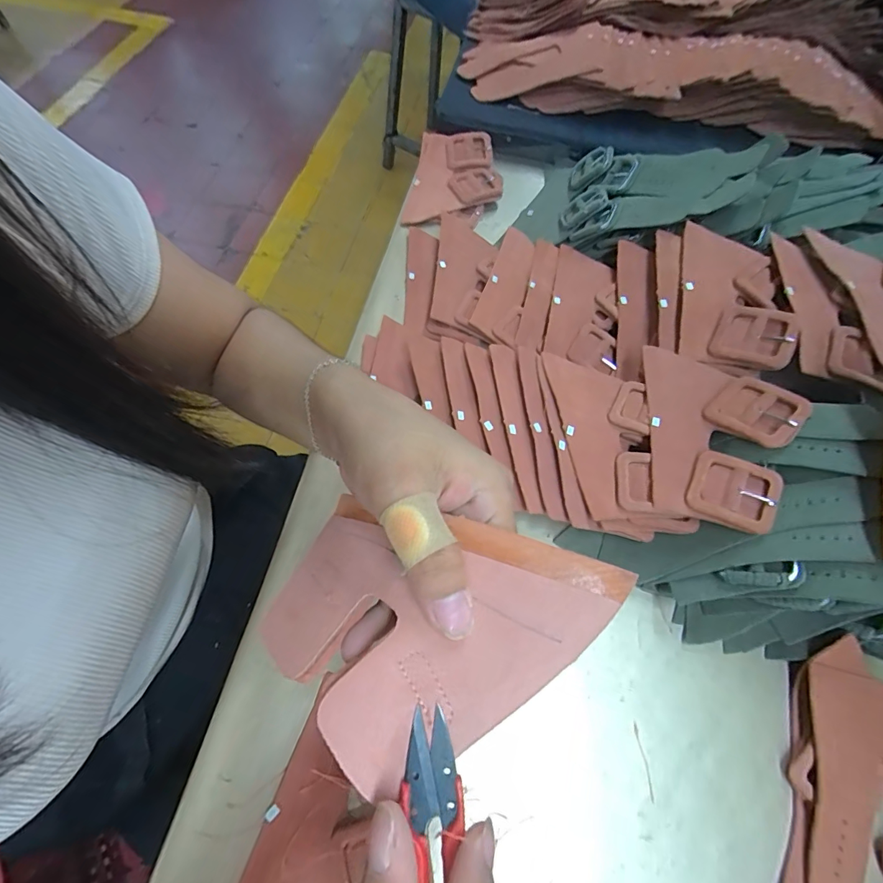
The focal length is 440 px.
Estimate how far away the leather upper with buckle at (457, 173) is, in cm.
50.5
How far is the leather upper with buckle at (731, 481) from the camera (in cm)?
31.9
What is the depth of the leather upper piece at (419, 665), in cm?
17.0
